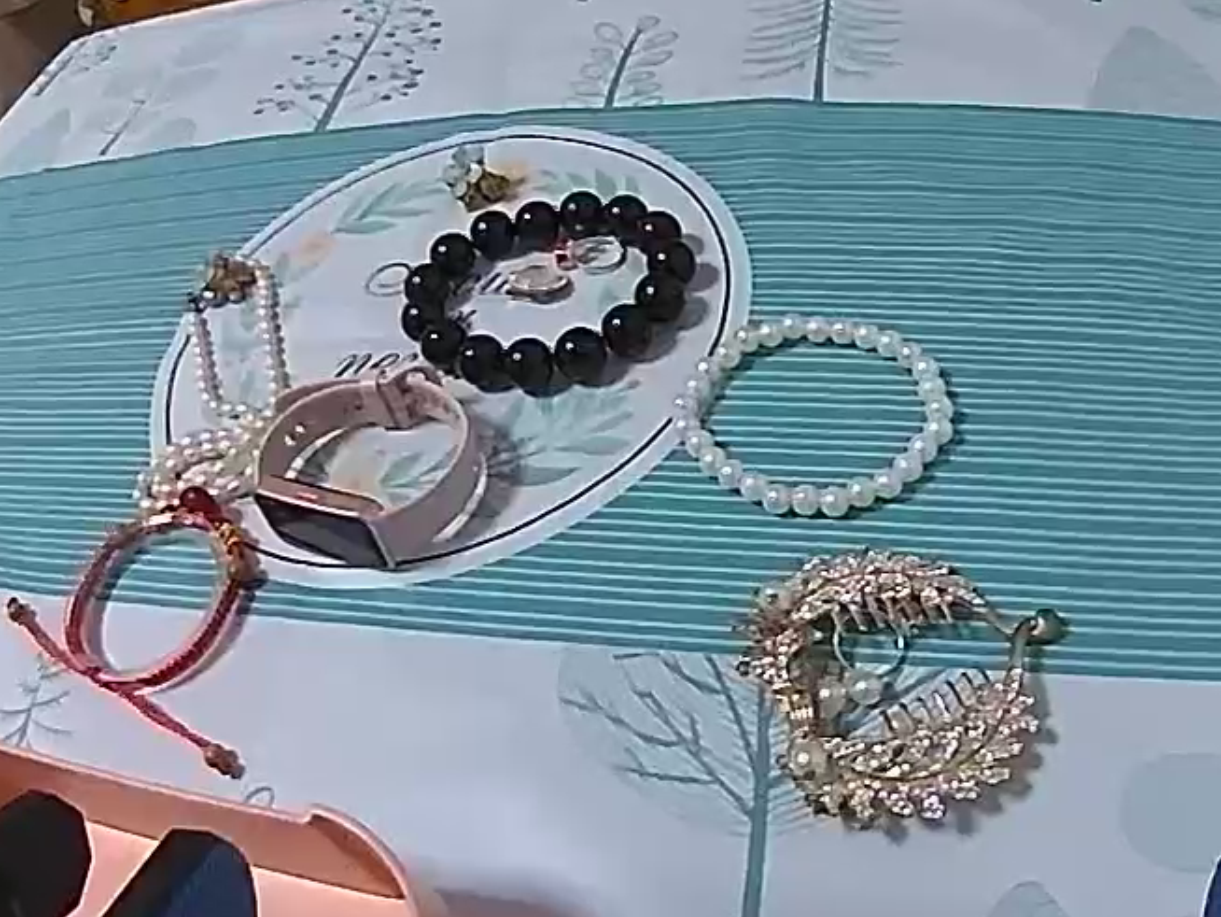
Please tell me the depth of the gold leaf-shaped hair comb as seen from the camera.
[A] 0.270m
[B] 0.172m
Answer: [A]
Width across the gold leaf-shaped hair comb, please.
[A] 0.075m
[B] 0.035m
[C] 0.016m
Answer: [A]
